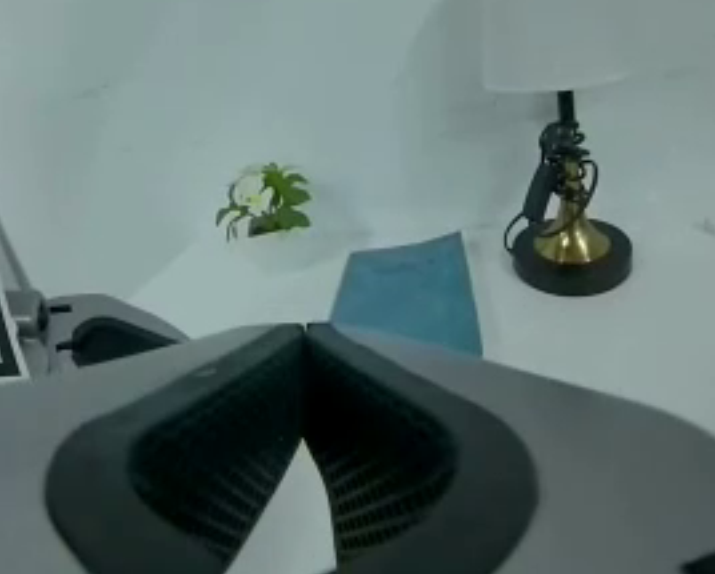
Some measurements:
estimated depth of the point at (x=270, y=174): 49.8 cm
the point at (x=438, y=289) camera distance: 44.1 cm
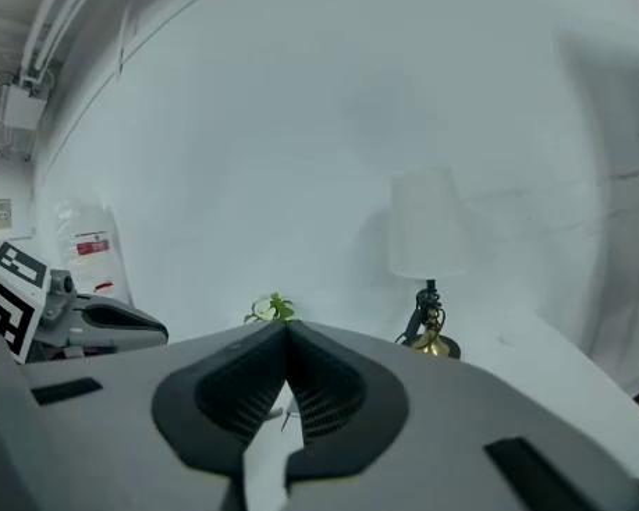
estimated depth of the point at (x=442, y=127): 41.3 cm
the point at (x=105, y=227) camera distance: 78.0 cm
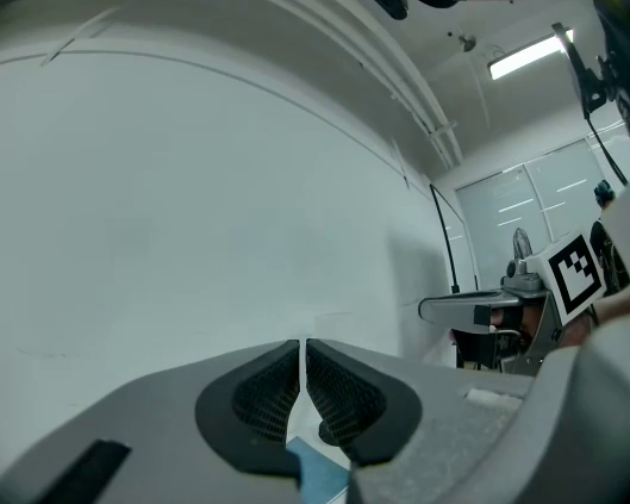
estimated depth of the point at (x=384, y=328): 83.6 cm
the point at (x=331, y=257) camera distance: 71.1 cm
